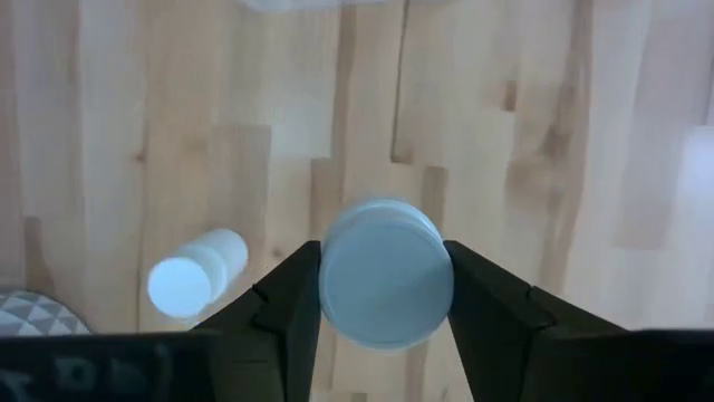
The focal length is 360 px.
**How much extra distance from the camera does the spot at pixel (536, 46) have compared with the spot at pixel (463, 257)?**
16.7cm.

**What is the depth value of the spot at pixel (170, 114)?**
25.8cm.

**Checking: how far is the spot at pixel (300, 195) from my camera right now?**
26.8cm.

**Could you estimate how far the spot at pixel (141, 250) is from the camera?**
27.0cm.

